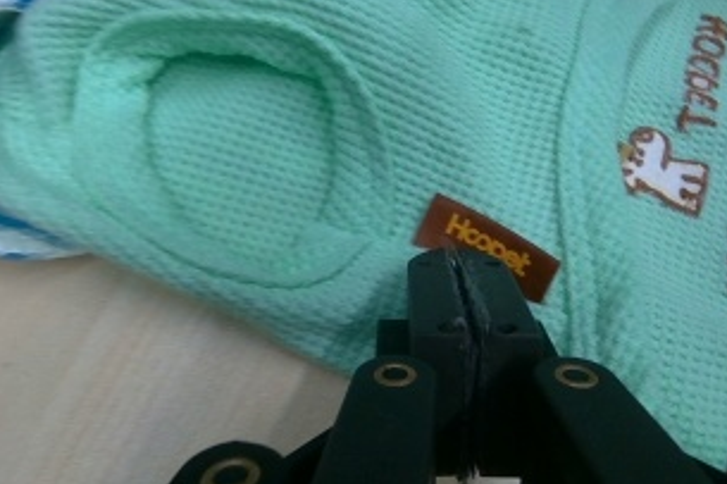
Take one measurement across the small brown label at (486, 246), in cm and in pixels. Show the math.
Actual size: about 2.8 cm
Edges: (424, 217), (551, 278)
Apparent size = sqrt((551 - 424)^2 + (278 - 217)^2) = 141 px
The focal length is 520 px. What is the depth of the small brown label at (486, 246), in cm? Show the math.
Depth = focal length * actual size / apparent size = 520 * 2.8 / 141 = 10.3 cm
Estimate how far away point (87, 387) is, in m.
0.106
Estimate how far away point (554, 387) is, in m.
0.068
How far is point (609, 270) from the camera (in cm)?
12.1
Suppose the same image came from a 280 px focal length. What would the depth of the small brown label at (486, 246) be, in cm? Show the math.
Depth = focal length * actual size / apparent size = 280 * 2.8 / 141 = 5.6 cm
